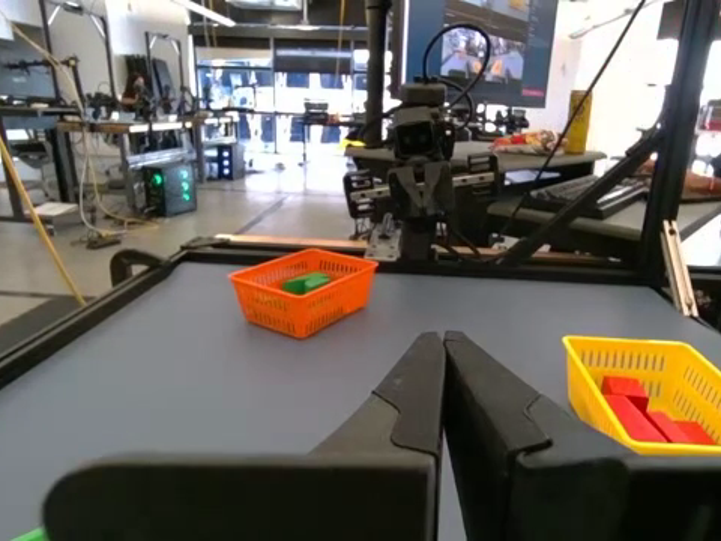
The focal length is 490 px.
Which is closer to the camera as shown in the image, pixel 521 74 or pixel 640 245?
pixel 640 245

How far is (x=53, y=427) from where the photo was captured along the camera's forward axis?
395mm

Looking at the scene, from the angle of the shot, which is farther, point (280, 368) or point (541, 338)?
point (541, 338)

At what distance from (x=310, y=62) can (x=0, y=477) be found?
15.493ft

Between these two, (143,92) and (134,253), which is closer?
(134,253)

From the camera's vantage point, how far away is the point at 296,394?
436mm

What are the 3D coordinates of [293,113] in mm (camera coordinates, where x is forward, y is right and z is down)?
(4683, -627, -1489)

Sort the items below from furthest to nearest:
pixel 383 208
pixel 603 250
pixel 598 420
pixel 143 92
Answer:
1. pixel 143 92
2. pixel 603 250
3. pixel 383 208
4. pixel 598 420

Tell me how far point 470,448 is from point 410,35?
3.794 ft

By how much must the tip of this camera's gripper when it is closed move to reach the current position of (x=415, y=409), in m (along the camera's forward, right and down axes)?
(-0.040, -0.010, 0.000)

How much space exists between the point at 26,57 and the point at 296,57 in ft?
7.125

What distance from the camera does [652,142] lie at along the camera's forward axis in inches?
25.97

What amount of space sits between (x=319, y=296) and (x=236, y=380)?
0.124 metres

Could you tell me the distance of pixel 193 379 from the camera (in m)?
0.462

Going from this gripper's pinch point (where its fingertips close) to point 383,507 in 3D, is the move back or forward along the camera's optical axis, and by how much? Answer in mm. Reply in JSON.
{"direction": "back", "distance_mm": 73}

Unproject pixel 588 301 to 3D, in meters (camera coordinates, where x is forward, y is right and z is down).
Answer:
(0.654, 0.317, 0.043)

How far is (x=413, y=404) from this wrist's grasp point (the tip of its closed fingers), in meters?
0.040

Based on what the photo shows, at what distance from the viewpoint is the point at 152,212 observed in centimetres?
449.6

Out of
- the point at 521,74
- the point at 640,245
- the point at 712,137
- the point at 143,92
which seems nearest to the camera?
the point at 640,245

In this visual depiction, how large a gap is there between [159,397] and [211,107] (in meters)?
4.832

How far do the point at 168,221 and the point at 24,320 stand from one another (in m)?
1.687

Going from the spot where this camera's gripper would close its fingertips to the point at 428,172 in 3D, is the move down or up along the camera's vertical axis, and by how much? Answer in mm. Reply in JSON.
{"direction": "up", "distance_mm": 132}

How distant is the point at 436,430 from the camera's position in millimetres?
64

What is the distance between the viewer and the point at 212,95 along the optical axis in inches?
188.01

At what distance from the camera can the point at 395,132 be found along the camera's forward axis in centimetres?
56.1

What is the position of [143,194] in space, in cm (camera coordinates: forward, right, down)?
(450.5, -194.1, -68.1)

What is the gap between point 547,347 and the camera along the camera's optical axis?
523 millimetres
